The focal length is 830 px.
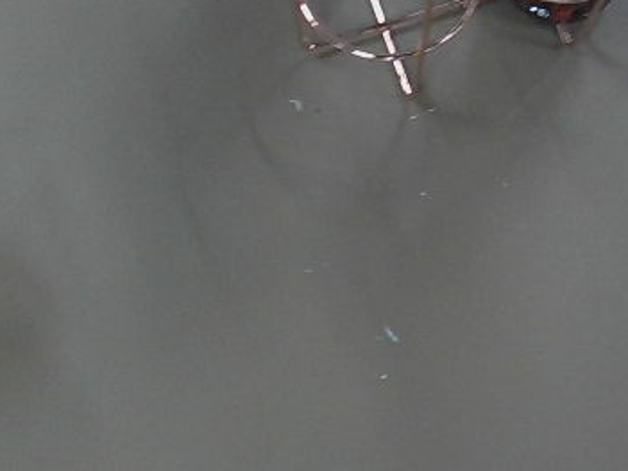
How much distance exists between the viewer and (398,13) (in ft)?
1.439

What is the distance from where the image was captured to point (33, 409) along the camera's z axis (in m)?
0.404

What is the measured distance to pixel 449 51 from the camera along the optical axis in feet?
1.420

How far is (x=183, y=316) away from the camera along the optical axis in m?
0.409

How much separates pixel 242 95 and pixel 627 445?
0.840 feet

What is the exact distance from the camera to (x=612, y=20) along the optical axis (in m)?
0.432

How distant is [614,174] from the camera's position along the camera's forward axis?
413 millimetres

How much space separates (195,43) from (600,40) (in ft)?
0.700

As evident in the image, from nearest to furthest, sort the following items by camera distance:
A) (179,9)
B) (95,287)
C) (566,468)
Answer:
(566,468)
(95,287)
(179,9)

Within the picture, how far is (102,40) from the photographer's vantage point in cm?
44.5

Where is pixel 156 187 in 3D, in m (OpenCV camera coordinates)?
(-0.079, -0.024, 0.425)

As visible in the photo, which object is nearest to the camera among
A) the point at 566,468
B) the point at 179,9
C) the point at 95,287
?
the point at 566,468

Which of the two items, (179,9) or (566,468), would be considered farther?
(179,9)

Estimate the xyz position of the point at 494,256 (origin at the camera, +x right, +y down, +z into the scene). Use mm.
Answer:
(89, 11, 407)

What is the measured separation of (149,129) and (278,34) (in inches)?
3.28

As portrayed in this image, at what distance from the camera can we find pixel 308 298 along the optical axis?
1.338 feet

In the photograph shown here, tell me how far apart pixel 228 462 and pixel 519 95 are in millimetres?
233

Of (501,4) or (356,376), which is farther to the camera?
(501,4)

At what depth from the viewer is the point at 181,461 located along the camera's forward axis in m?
0.395

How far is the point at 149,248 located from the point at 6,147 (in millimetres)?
92

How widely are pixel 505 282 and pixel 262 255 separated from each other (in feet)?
0.396

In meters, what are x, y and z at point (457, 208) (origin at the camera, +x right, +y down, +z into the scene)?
(0.072, -0.013, 0.413)

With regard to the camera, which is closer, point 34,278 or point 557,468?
point 557,468
